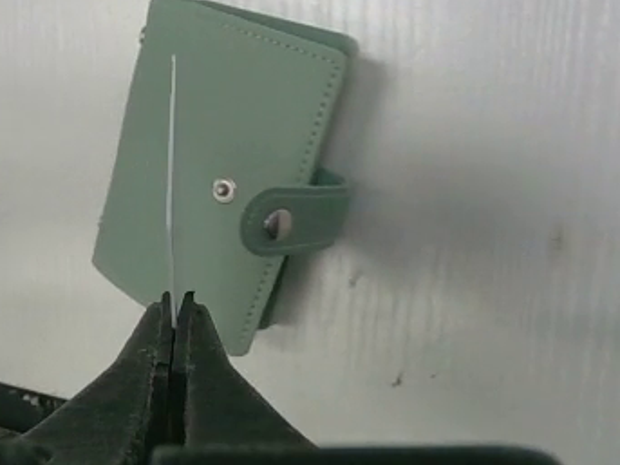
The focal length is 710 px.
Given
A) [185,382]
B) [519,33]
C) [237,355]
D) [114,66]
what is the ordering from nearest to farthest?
[185,382] → [519,33] → [237,355] → [114,66]

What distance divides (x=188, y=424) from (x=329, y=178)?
0.15 metres

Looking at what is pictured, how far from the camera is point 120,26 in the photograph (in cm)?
25.7

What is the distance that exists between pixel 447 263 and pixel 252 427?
15.0 cm

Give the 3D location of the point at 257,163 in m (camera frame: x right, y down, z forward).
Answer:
(-0.017, -0.022, 0.223)

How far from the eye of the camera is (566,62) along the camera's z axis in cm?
20.6

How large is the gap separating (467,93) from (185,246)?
10.2 centimetres

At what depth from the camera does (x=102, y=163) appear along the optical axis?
269 mm

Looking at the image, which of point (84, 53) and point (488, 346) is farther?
point (84, 53)

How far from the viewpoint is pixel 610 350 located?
214 mm

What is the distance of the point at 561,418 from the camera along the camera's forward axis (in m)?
0.22

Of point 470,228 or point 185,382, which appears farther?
point 470,228

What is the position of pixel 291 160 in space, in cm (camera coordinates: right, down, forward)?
(-0.6, -2.2, 21.7)

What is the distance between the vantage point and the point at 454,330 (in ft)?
0.75

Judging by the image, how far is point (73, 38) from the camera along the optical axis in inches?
10.44

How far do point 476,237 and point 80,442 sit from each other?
0.16 metres

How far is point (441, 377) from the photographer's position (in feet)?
0.77

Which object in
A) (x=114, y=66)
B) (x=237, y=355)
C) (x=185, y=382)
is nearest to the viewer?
(x=185, y=382)

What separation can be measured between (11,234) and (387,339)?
0.17 meters

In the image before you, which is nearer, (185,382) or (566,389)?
(185,382)

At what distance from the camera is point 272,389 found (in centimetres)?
25.7

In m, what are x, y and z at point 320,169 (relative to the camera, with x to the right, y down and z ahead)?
(0.003, -0.021, 0.233)

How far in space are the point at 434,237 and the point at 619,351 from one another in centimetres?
6.0
